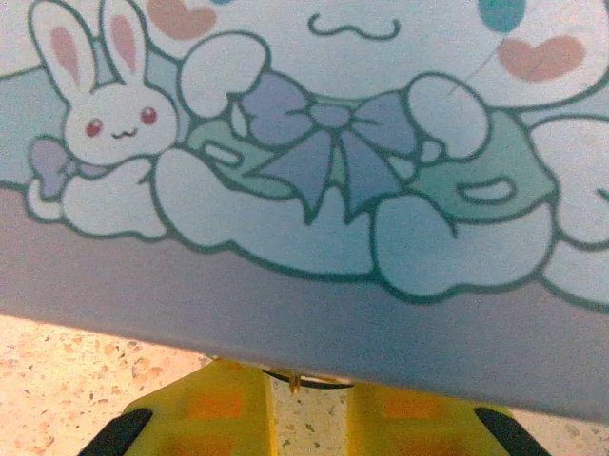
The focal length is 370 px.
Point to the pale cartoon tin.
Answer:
(333,142)

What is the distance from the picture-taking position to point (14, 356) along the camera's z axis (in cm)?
11.2

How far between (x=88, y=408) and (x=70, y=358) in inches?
0.62

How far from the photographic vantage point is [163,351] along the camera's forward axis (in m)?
0.110

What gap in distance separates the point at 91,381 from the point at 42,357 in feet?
0.058

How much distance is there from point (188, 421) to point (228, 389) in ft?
0.038

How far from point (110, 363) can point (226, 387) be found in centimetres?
5.8

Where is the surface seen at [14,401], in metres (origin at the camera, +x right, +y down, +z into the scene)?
(-0.086, 0.050, 0.109)

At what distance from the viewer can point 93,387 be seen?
0.108 m

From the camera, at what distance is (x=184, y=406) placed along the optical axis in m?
0.065

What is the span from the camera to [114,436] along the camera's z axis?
0.185 ft

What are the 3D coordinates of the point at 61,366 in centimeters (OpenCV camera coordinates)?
(-7.3, 4.0, 11.0)

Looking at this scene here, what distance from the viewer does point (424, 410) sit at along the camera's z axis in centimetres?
6.3

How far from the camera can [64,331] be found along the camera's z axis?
0.113 m

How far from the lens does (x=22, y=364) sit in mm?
111
